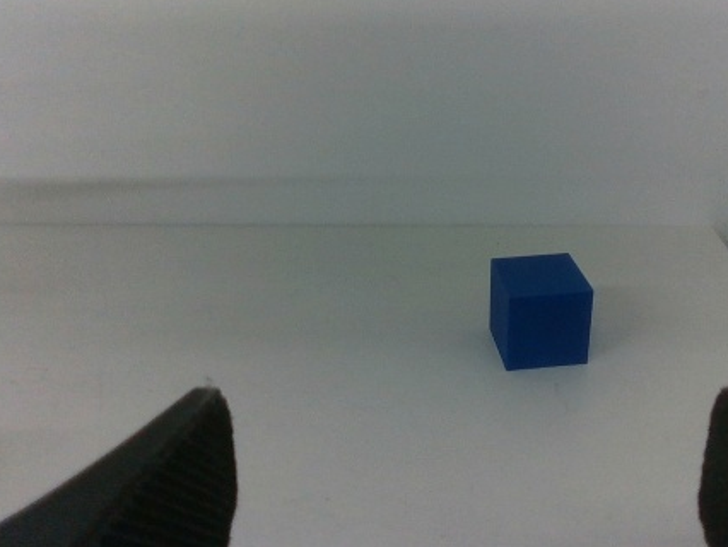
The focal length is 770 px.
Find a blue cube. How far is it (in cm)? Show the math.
Pixel: (540, 291)
Endpoints: (537, 255), (545, 366)
Size in pixels = √((545 - 537)² + (366 - 255)²) = 111 px
True size ≈ 6.7 cm
Distance from the camera = focal length · true size / size in pixels = 770 · 6.7 / 111 = 46.5 cm
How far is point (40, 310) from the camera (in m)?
0.533
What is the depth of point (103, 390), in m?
0.447
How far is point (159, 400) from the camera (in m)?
0.436
